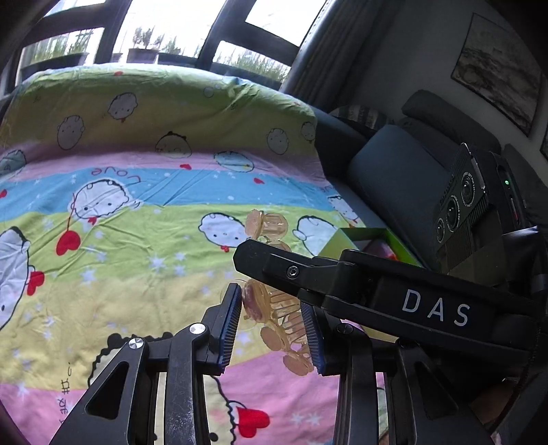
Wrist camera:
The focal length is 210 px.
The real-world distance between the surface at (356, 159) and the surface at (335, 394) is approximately 82 cm.
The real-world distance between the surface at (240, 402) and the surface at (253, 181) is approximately 40 cm.
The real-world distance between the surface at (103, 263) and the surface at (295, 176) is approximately 50 cm.
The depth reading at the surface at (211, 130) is 49 cm.
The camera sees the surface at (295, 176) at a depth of 57 cm.
